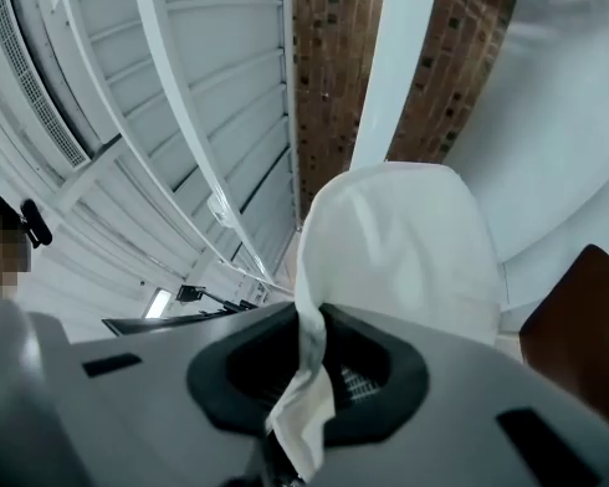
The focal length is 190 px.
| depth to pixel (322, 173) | 1.19 meters |
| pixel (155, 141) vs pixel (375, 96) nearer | pixel (375, 96) |
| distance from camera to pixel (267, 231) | 1.11 meters |
